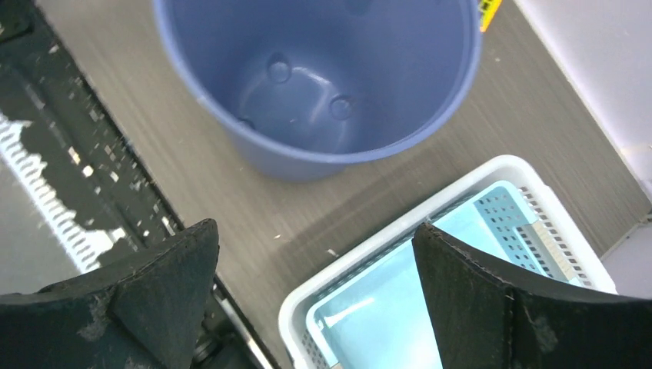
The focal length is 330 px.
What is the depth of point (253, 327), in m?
0.459
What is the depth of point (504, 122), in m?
0.573
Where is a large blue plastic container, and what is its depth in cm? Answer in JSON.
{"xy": [329, 80], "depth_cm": 52.2}
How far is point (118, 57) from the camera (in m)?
0.469
